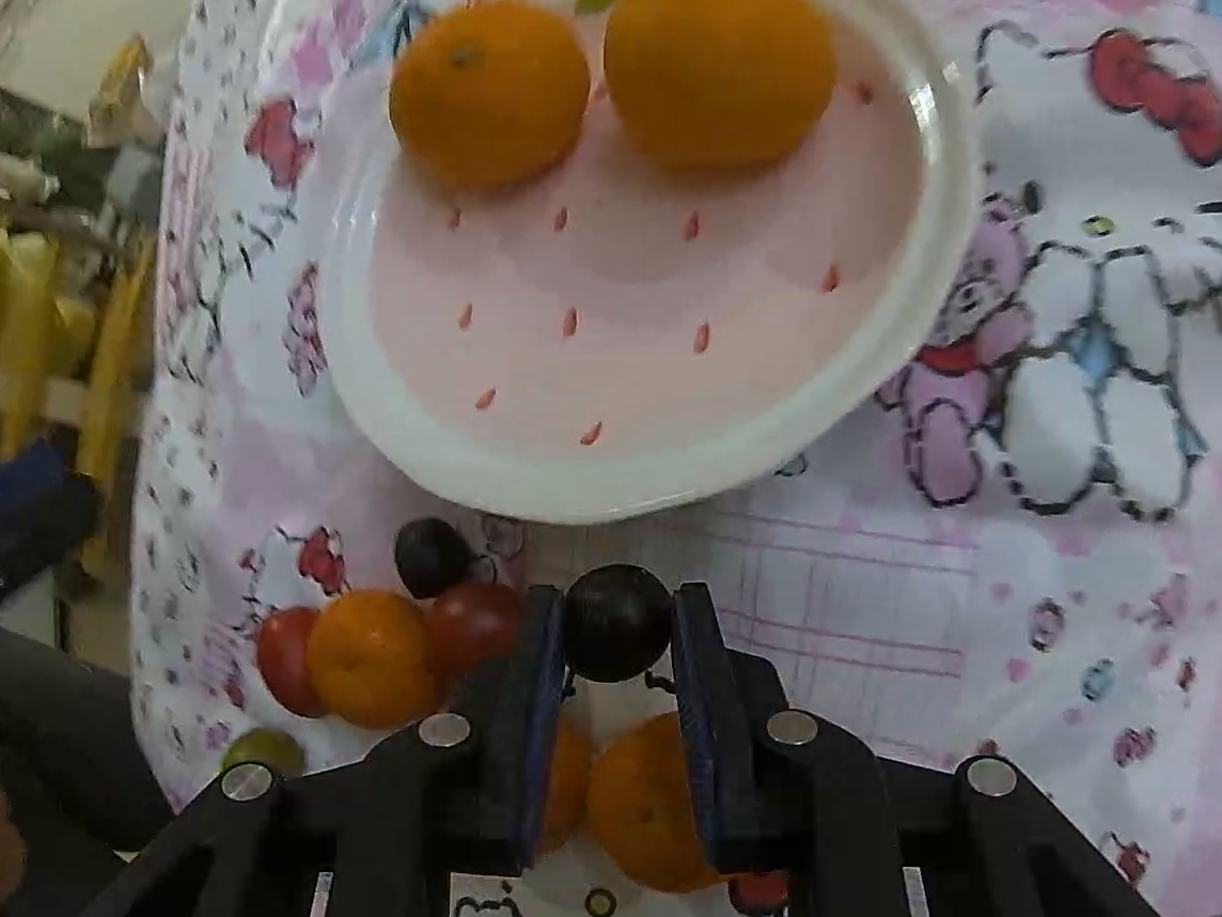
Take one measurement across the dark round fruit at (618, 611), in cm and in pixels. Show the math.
True span ~ 2.4 cm
Opposite edges: (618, 564), (618, 681)
Apparent span = 681 - 564 = 117 px
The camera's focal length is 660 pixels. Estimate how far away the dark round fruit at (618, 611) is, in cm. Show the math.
Distance from the camera = focal length * true span / apparent span = 660 * 2.4 / 117 = 13.5 cm
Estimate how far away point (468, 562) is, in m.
0.188
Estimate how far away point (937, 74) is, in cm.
13.3
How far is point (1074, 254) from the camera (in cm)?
12.0
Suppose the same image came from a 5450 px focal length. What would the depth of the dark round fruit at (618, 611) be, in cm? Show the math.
Distance from the camera = focal length * true span / apparent span = 5450 * 2.4 / 117 = 111.8 cm
